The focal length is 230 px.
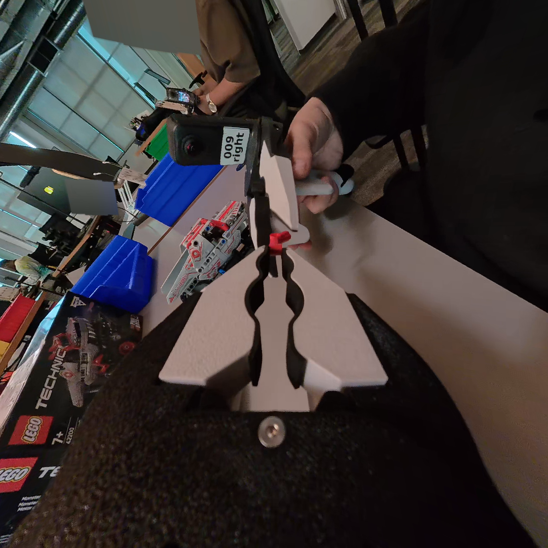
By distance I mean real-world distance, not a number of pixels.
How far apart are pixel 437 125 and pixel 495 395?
0.209 m

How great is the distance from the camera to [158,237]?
2.343ft

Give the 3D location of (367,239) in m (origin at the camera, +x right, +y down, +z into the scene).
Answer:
(0.099, -0.037, 0.243)

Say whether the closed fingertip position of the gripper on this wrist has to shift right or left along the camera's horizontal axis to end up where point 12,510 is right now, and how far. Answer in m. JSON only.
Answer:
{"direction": "left", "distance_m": 0.265}

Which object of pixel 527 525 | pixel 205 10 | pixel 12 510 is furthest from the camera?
pixel 205 10

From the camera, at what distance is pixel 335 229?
279mm

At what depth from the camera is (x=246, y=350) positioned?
72mm

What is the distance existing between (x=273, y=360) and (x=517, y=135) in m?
0.251

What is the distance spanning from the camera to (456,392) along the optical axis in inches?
5.79

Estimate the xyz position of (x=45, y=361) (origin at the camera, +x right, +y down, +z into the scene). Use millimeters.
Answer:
(-308, 118, 309)

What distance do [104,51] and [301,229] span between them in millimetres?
7468

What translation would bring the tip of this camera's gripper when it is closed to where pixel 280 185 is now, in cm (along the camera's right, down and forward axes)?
(0.5, -5.0, 1.3)

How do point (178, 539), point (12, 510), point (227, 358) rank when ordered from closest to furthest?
point (178, 539) < point (227, 358) < point (12, 510)

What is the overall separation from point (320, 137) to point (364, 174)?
4.202ft

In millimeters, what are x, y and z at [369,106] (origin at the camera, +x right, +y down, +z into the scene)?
(103, -182, 249)

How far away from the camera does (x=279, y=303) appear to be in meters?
0.278

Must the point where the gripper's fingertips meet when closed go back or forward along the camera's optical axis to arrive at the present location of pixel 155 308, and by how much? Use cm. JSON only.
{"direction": "forward", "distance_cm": 34.0}

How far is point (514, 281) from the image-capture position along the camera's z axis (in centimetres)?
15.7

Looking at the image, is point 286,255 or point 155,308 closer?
point 286,255

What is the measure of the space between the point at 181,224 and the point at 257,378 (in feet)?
1.746

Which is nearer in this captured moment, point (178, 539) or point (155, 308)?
point (178, 539)

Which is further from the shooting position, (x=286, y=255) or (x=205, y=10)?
(x=205, y=10)

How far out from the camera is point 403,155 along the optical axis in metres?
1.017

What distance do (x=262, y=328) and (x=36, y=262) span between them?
5.517 m

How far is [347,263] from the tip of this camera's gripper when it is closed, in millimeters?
122

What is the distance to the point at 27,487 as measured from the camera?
0.240 metres

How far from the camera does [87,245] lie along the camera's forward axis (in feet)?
10.394
